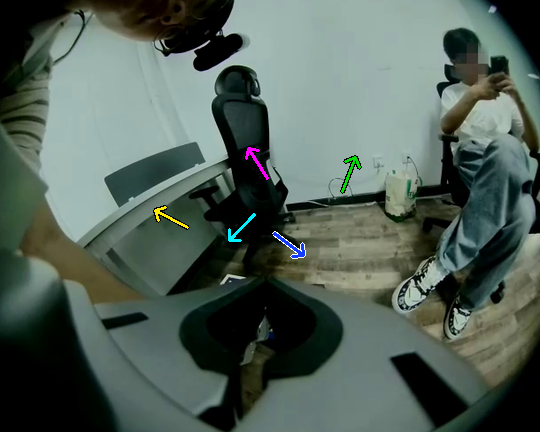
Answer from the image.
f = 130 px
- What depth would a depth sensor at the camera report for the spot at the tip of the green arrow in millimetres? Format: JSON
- {"estimate_mm": 904}
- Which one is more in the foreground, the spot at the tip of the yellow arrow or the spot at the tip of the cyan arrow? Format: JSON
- {"estimate": "spot at the tip of the yellow arrow"}
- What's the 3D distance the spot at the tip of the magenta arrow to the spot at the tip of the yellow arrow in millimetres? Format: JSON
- {"estimate_mm": 554}
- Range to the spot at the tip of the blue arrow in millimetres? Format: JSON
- {"estimate_mm": 889}
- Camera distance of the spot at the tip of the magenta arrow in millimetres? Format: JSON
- {"estimate_mm": 693}
